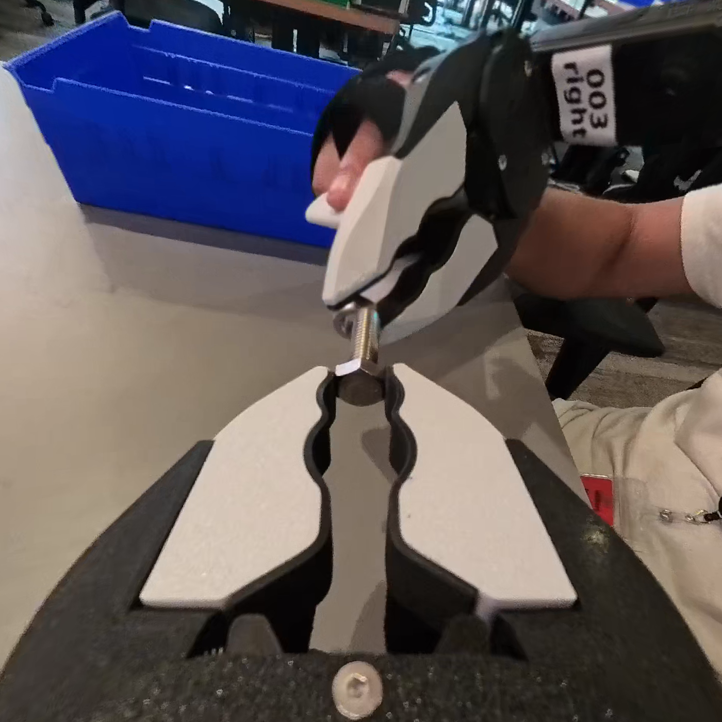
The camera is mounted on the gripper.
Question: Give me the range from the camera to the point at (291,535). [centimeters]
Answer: Approx. 7.0 cm

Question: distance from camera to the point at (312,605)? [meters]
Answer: Approx. 0.071 m

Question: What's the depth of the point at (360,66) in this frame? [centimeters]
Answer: Approx. 170.7 cm

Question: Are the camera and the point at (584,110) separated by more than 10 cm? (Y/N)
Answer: Y

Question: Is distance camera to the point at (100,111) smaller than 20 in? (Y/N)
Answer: Y

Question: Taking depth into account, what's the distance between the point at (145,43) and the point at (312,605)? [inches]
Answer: Approx. 23.4 in

